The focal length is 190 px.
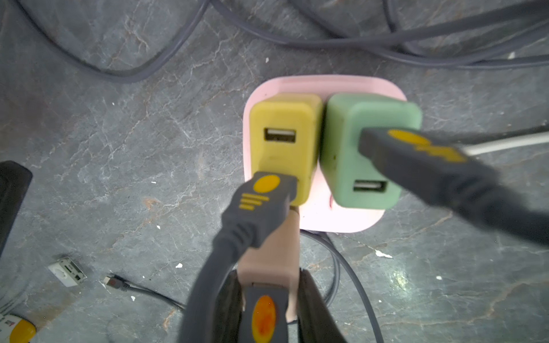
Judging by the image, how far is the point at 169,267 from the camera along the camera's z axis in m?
0.235

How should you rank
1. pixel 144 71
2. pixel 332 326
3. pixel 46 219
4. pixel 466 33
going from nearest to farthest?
pixel 332 326 < pixel 466 33 < pixel 144 71 < pixel 46 219

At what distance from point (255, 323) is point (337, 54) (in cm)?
14.1

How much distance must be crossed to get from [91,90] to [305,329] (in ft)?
0.728

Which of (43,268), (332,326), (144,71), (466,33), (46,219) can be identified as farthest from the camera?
(43,268)

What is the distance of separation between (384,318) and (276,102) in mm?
248

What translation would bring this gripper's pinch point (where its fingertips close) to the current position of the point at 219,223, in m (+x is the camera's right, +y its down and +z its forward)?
(-0.051, -0.001, 0.100)

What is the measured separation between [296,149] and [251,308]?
5.9 cm

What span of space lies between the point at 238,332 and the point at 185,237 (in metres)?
0.170

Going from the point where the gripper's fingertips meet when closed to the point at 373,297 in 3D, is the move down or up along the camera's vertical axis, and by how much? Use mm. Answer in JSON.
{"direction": "down", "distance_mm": 72}

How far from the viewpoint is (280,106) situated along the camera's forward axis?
78mm

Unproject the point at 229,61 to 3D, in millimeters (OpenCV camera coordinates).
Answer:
(-28, -73, 137)

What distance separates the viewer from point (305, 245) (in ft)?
0.614

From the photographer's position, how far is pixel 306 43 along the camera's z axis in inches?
4.86

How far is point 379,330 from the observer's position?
0.210 metres

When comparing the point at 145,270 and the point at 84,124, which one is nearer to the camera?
the point at 84,124

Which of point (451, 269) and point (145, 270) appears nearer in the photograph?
point (451, 269)

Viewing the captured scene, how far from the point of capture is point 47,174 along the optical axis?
211 millimetres

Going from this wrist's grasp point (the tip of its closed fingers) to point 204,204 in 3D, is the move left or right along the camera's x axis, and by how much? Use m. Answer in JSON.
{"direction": "left", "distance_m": 0.064}

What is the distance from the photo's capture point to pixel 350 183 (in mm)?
83

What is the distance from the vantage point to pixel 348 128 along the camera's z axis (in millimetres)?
76

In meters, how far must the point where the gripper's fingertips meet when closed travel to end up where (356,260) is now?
0.125

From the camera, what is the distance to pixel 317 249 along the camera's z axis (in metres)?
0.187

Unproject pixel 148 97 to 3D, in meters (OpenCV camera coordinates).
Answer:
(-0.098, -0.056, 0.157)

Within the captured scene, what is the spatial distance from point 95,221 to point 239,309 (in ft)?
0.818

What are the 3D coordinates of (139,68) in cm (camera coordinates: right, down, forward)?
(-10.1, -7.5, 14.9)

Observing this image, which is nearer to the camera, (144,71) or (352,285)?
(144,71)
